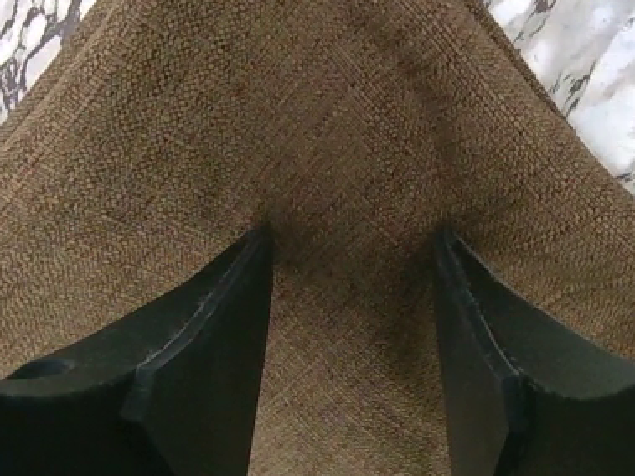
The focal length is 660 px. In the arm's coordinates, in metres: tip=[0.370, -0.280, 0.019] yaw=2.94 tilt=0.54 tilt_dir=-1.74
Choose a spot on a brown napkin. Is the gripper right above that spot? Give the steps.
Brown napkin: pixel (287, 64)
Where the gripper would land: (351, 247)
Offset right in the image ≈ -0.012 m
Offset up in the image ≈ 0.043 m
Image right, in the arm's axes = (cos(yaw), sin(yaw)) = (cos(2.94), sin(2.94)) = (-0.980, 0.200)
Image up, in the arm's axes = (-sin(yaw), cos(yaw)) = (-0.200, -0.980)
Move = offset right × image right + offset up × image up = -0.012 × (-0.980, 0.200) + 0.043 × (-0.200, -0.980) = (0.003, -0.045) m
New position = tip + move = (0.370, -0.280) + (0.003, -0.045) = (0.373, -0.325) m
Distance to move = √(0.003² + (-0.045)²) = 0.045 m
Lined up (within 0.02 m)? 0.045 ≥ 0.02, so no
